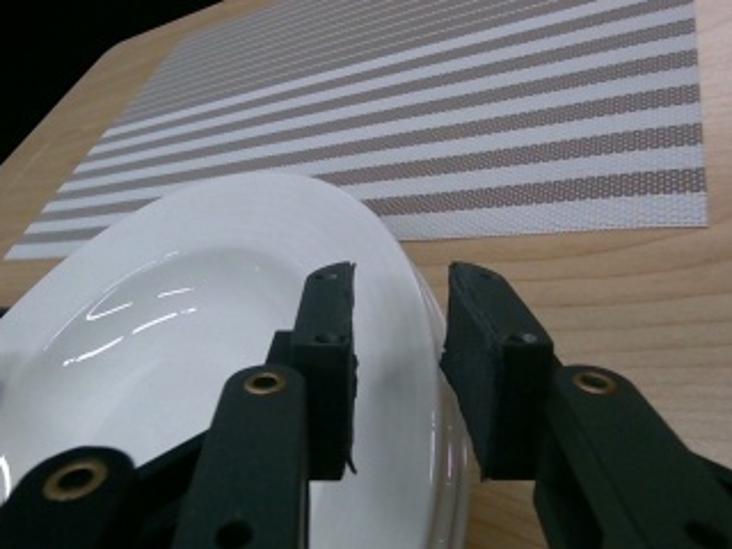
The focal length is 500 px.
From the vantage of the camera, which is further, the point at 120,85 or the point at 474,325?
the point at 120,85

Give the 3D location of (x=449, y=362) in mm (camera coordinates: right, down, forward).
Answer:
(16, 17, 94)

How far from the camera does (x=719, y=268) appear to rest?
0.149 m

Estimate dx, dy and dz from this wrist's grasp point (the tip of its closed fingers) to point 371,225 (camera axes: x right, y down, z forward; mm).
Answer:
(-6, -21, 33)

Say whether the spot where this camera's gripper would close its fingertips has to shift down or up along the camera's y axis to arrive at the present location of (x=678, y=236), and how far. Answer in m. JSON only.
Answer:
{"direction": "up", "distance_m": 0.019}

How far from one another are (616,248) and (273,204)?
0.118 m

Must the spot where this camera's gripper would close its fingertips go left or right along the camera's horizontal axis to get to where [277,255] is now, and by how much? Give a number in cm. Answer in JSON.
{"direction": "left", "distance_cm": 3.7}

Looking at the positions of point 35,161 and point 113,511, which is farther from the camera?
point 35,161

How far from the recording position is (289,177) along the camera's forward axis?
0.577ft

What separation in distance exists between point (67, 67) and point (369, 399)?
1.443 m

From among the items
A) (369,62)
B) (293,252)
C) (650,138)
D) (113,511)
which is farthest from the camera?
(369,62)

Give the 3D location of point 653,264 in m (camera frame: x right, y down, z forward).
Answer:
(0.091, -0.003, 0.158)

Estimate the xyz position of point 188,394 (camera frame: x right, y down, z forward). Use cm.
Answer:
(-6.5, 4.4, 18.2)

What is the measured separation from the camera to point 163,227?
7.91 inches

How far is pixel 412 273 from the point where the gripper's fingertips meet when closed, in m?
0.011

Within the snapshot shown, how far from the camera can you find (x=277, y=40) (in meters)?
0.406

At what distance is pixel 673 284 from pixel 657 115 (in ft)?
0.256

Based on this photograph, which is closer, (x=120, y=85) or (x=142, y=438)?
(x=142, y=438)

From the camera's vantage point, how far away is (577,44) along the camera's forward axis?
23.7cm

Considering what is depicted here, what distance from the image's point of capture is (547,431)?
72 mm

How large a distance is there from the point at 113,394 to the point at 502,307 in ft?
0.569

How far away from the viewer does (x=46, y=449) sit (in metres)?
0.187

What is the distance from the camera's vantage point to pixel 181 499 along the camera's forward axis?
6.4 cm

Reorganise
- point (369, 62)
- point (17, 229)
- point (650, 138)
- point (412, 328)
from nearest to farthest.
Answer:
point (412, 328), point (650, 138), point (369, 62), point (17, 229)

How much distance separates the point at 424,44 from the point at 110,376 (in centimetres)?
24.8

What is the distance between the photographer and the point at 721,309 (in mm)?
142
